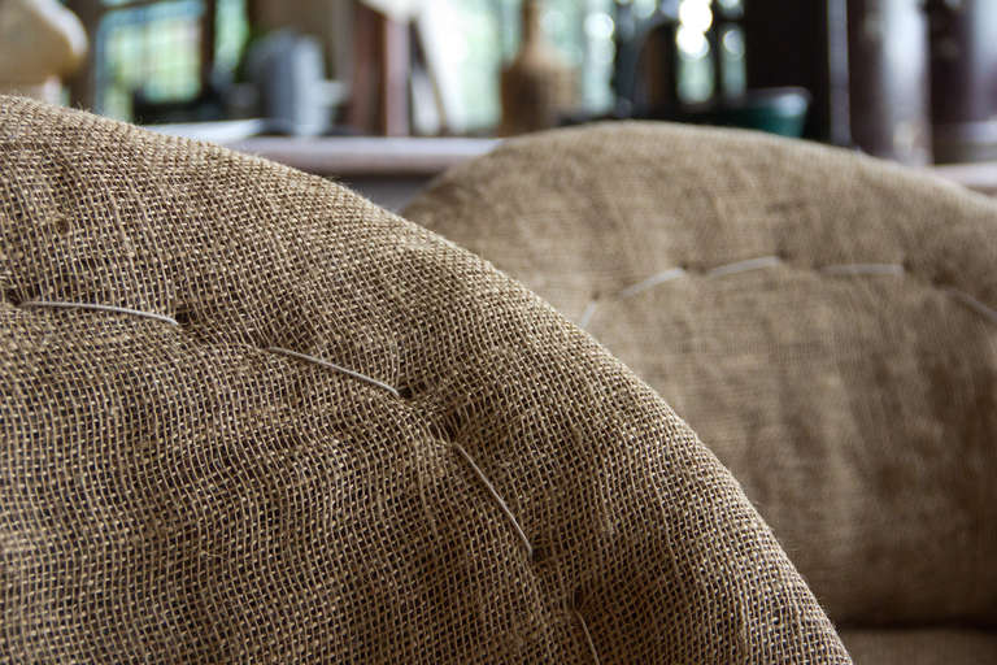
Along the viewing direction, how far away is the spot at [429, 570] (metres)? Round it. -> 0.56
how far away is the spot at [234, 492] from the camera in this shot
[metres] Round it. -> 0.54
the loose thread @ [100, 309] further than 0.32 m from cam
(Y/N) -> Y
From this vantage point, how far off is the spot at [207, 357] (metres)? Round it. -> 0.54
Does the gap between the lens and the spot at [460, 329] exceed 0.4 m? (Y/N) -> Y
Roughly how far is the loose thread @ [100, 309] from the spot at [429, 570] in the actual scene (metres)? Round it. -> 0.14
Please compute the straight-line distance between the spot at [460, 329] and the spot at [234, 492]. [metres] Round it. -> 0.10
